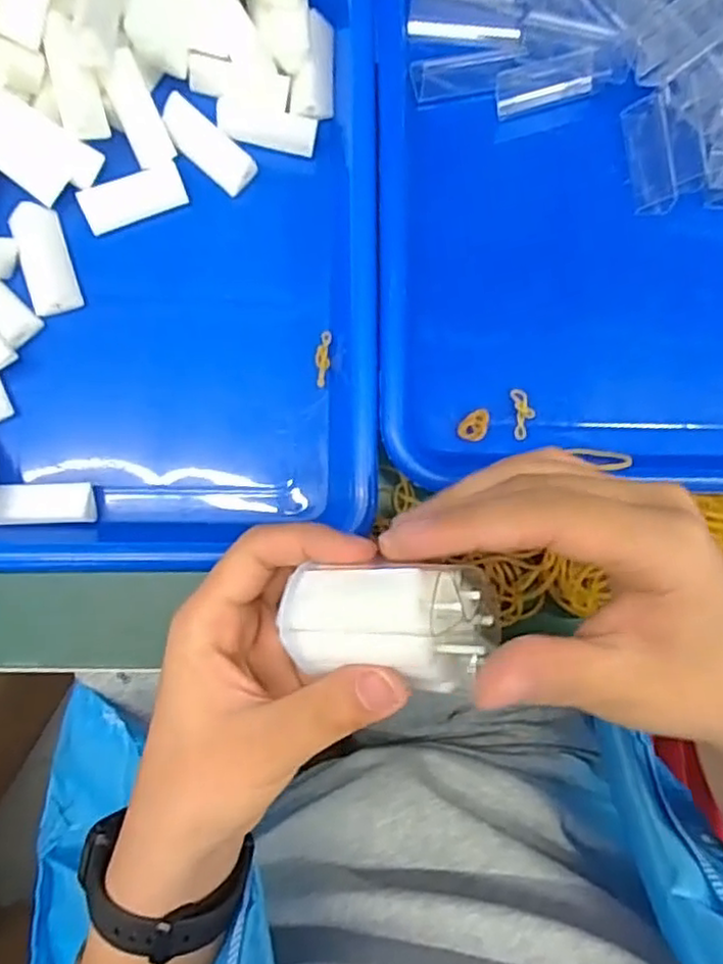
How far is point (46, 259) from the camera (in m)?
0.296
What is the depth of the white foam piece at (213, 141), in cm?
31.4
